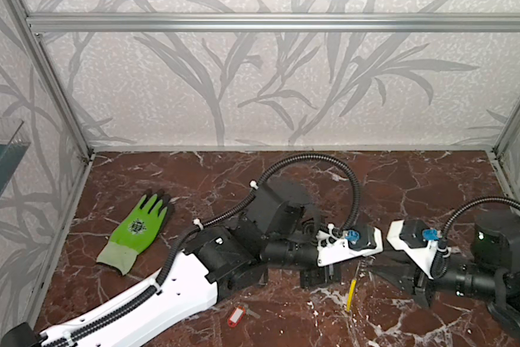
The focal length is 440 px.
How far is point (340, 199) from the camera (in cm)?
113.5
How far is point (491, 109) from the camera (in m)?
1.187
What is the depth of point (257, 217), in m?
0.547
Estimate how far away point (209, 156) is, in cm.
122.9
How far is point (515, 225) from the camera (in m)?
0.548
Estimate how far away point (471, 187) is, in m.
1.169
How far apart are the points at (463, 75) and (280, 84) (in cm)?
46.5
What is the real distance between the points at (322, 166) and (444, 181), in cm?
33.1
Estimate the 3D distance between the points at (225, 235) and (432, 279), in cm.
29.4
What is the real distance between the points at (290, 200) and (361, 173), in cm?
68.1
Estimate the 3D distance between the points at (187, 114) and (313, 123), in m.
0.350
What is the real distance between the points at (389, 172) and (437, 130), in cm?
20.8
